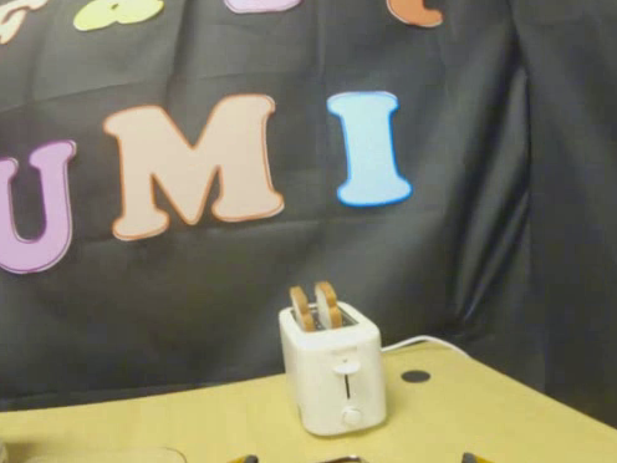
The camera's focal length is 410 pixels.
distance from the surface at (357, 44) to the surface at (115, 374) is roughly 1.03 m
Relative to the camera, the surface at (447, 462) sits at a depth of 0.38 m.
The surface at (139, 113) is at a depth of 0.76 m.
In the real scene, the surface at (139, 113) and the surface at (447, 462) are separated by 0.88 m, point to point.
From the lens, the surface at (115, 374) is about 0.75 m away.
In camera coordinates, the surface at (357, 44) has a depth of 0.90 m.
